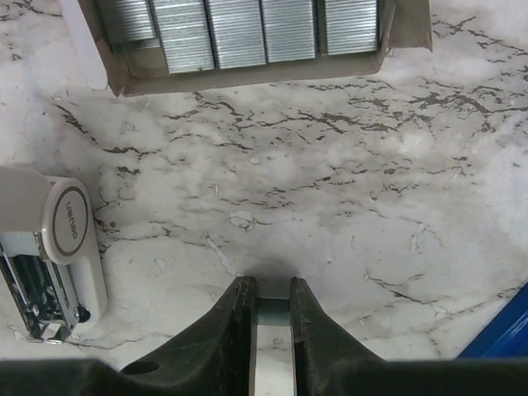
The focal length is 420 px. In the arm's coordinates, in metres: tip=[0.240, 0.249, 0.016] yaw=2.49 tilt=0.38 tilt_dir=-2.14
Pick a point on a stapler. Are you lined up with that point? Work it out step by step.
Stapler: pixel (17, 214)
Where the gripper would land: (274, 282)
Gap right in the image ≈ -0.060 m
Gap up in the image ≈ 0.044 m
Image right, in the arm's axes = (cos(yaw), sin(yaw)) = (cos(2.49), sin(2.49)) = (-0.795, 0.606)
Image up, in the arm's axes = (-sin(yaw), cos(yaw)) = (-0.606, -0.795)
Move = gap right · image right + gap up · image up = -0.060 · (-0.795, 0.606) + 0.044 · (-0.606, -0.795) = (0.021, -0.071) m
New position = tip + move = (0.240, 0.249) + (0.021, -0.071) = (0.261, 0.178) m
Length of the move = √(0.021² + (-0.071)²) = 0.074 m
Lined up (within 0.02 m)? 0.074 ≥ 0.02, so no
